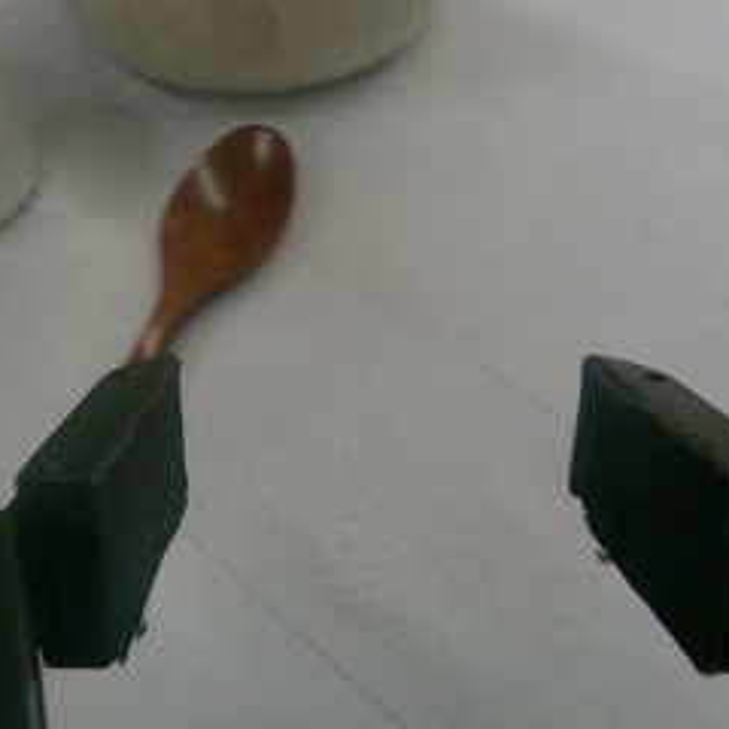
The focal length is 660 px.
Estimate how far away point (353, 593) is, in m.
0.16
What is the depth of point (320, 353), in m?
0.20
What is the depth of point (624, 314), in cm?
20.9
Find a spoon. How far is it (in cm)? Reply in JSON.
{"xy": [226, 217], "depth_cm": 22.1}
